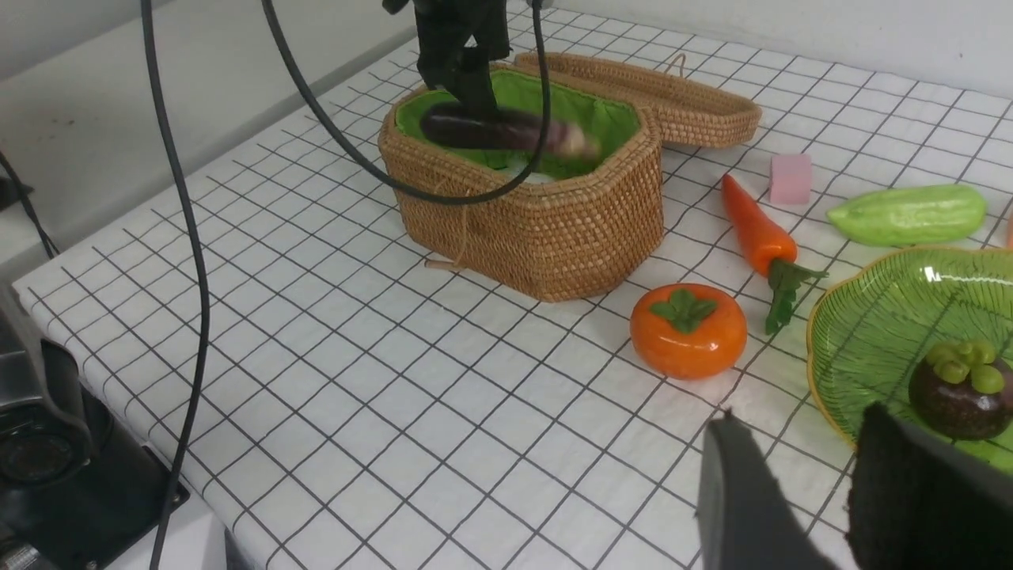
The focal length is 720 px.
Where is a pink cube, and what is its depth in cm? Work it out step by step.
Pixel: (789, 165)
Edges: (791, 155), (791, 204)
Apparent size = 204 − 155 = 49 px
Physical size ≈ 4.8 cm
Distance = focal length × physical size ÷ apparent size = 720 × 4.8 ÷ 49 = 70.5 cm
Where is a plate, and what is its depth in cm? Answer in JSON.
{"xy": [930, 295], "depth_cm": 58.7}
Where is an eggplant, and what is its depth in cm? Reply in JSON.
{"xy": [455, 129], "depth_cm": 61.8}
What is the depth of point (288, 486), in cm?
57.2
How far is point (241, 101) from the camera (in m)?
1.095
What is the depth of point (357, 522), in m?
0.538
